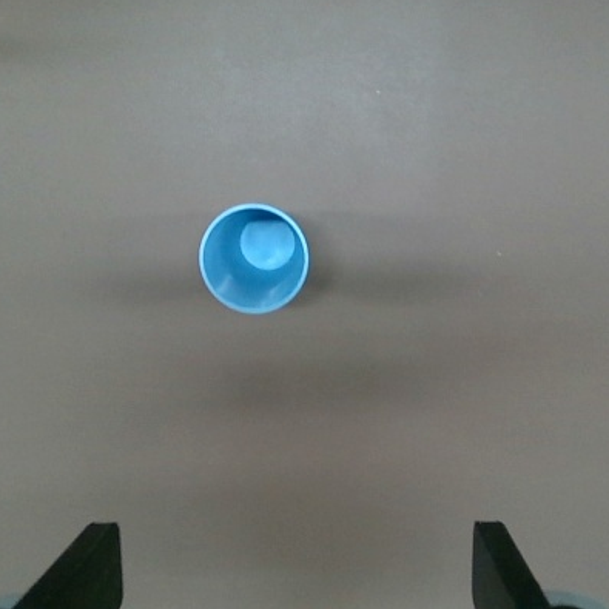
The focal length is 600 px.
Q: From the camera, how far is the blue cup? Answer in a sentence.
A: Its depth is about 52.4cm.
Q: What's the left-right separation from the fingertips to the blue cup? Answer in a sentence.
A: I'd say 6.1cm left.
